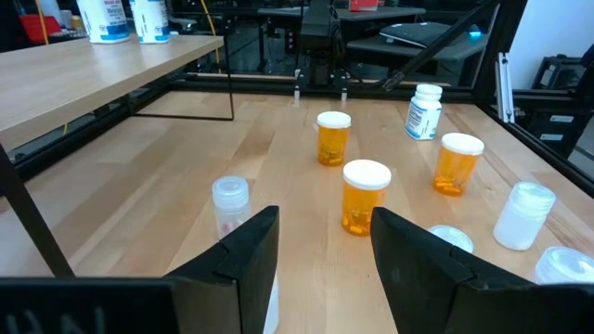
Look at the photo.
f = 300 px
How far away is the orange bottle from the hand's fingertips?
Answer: 7.1in
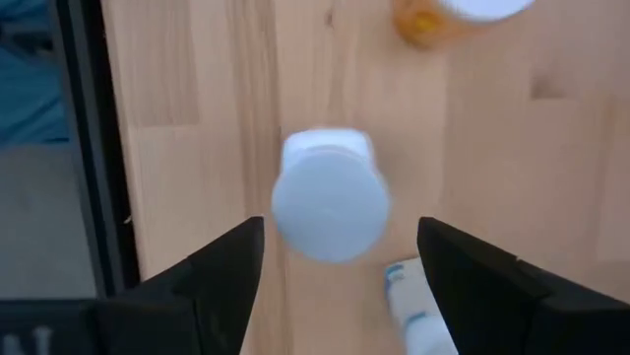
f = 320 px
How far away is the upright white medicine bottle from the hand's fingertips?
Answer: 0.4in
